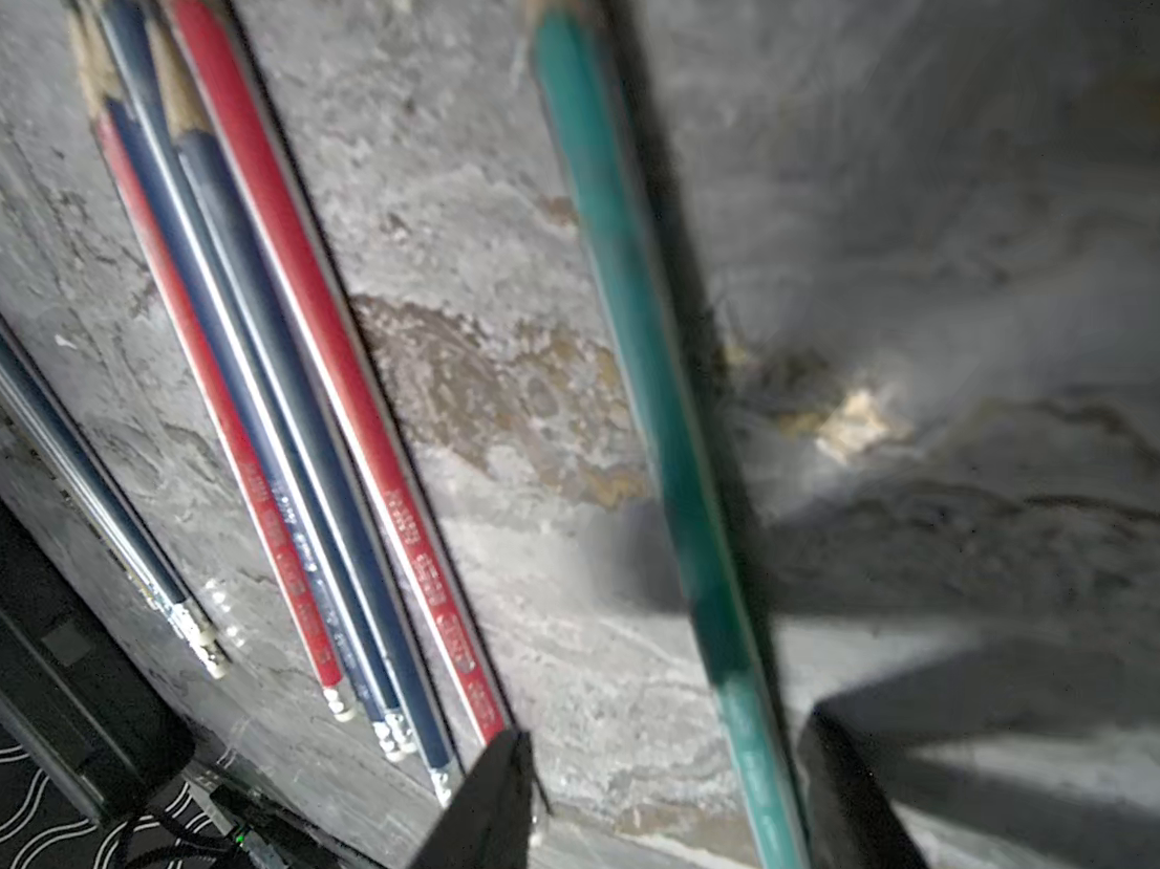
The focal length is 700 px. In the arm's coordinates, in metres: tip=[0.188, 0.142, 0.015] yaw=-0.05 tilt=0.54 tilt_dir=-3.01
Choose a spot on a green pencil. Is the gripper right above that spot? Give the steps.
Green pencil: pixel (561, 5)
Where the gripper would land: (709, 732)
Error right in the picture ≈ -0.017 m
Error up in the picture ≈ 0.086 m
Picture right, in the arm's axes = (cos(yaw), sin(yaw)) = (cos(-0.05), sin(-0.05)) = (0.999, -0.050)
Picture up, in the arm's axes = (-sin(yaw), cos(yaw)) = (0.050, 0.999)
Move = error right · picture right + error up · picture up = -0.017 · (0.999, -0.050) + 0.086 · (0.050, 0.999) = (-0.013, 0.087) m
Target = tip + move = (0.188, 0.142) + (-0.013, 0.087) = (0.175, 0.229) m
Length of the move = √((-0.013)² + 0.087²) = 0.088 m
Lined up (within 0.02 m)? 0.088 ≥ 0.02, so no
